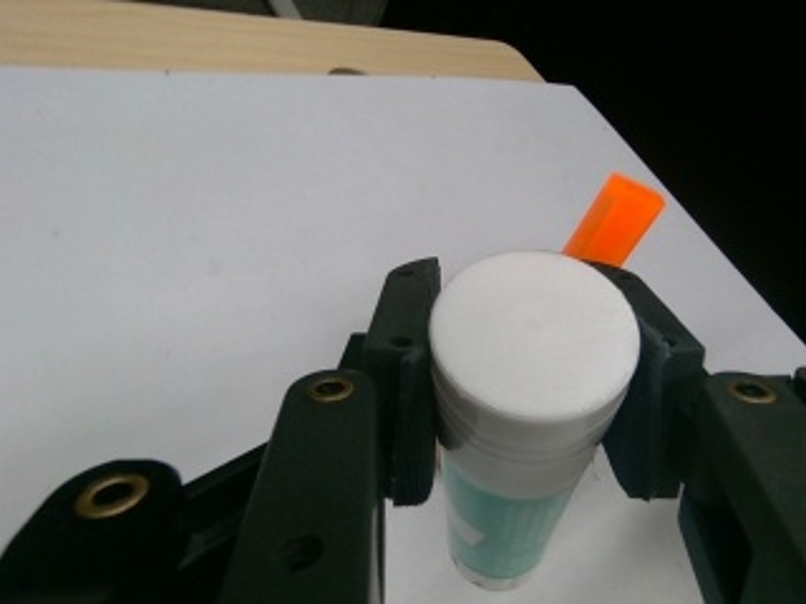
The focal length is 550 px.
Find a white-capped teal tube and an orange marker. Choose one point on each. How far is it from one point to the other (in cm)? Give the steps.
White-capped teal tube: at (532, 318), depth ≈ 8.8 cm
Orange marker: at (625, 210), depth ≈ 21.1 cm
Offset in the image plane ≈ 6.3 cm
Depth offset = 21.1 − 8.8 = 12.3 cm
Distance = √(offset in the image plane² + depth offset²) = √(6.3² + 12.3²) = 13.8 cm
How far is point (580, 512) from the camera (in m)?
0.268
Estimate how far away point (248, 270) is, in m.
0.263
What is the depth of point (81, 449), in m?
0.190
